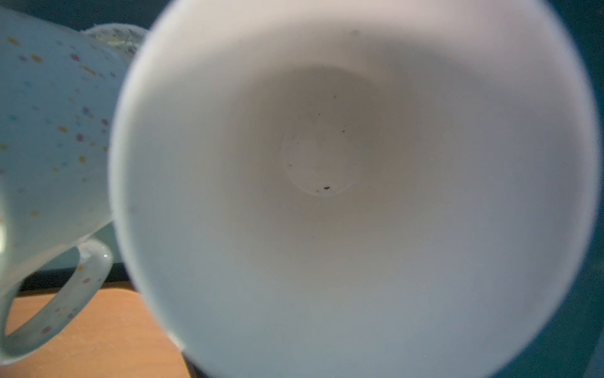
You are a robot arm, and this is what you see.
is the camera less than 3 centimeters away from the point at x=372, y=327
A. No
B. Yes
A
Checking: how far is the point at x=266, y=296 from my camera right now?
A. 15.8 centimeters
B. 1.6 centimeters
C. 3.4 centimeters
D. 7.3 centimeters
D
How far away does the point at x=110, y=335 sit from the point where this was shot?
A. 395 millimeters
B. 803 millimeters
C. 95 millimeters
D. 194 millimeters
D
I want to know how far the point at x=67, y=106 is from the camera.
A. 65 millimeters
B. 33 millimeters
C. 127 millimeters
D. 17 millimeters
A
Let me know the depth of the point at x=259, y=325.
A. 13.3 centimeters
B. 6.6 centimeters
B
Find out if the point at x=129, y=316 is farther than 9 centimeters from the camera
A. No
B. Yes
B
